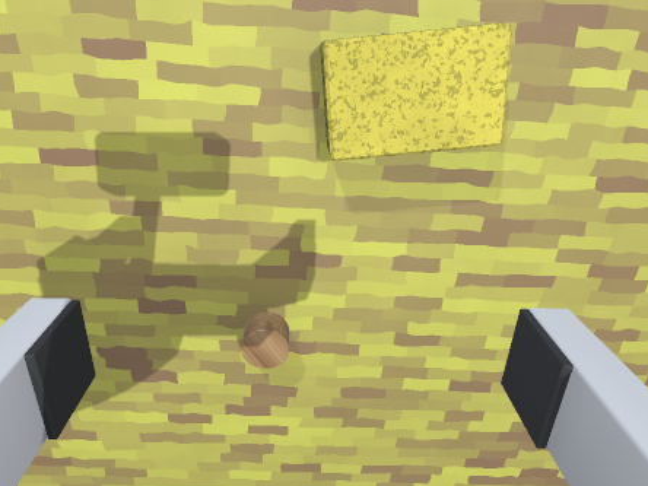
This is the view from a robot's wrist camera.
the cylinder @ (266, 340) or the surface at (133, 132) in front = The surface at (133, 132)
depth to the sponge @ (416, 91) = 258 millimeters
camera range to the surface at (315, 126) = 292 millimeters
